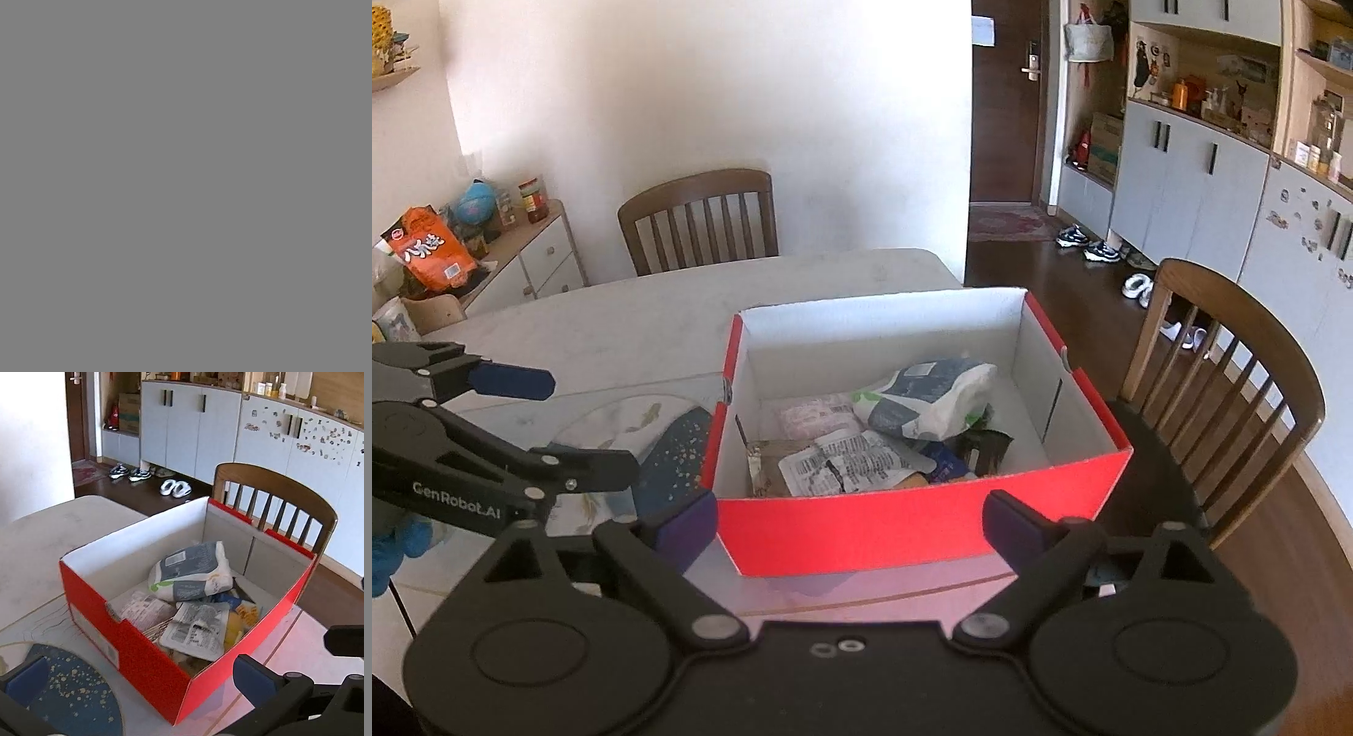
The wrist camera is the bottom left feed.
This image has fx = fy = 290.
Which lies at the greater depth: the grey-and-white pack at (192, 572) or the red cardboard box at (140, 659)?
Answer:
The grey-and-white pack
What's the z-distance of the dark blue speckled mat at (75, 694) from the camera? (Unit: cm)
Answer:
31.7 centimetres
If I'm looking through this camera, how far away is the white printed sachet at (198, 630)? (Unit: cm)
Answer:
30.6 centimetres
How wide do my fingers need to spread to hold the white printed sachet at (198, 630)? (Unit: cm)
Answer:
6.7 centimetres
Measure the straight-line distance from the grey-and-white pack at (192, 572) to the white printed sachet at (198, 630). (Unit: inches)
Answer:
4.3 inches
